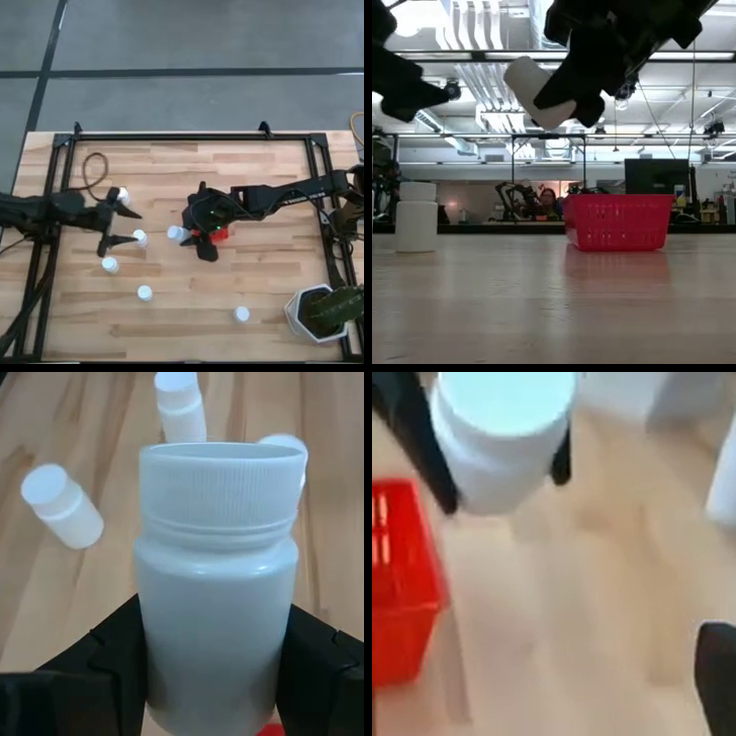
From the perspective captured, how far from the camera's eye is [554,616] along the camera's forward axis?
0.379 metres

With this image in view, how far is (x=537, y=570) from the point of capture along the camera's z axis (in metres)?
0.408

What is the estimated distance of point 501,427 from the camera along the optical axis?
0.545 ft

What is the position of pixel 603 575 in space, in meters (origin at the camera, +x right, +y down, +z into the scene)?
(0.028, 0.012, 0.414)

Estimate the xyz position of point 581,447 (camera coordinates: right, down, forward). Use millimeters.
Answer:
(20, -84, 540)

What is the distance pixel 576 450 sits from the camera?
1.759 feet

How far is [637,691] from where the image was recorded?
1.121 ft

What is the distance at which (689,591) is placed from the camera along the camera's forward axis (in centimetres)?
41.1

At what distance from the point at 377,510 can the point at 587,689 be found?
0.148 m

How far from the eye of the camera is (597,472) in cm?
51.2

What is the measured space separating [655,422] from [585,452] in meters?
0.085

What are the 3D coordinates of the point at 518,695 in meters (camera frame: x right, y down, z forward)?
(-0.018, 0.068, 0.330)

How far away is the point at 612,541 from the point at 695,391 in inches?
8.00

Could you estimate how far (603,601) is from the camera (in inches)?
15.53

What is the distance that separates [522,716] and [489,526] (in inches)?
6.05

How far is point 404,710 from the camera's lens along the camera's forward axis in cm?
31.3

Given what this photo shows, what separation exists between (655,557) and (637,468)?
112mm

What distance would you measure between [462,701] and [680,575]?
0.548ft
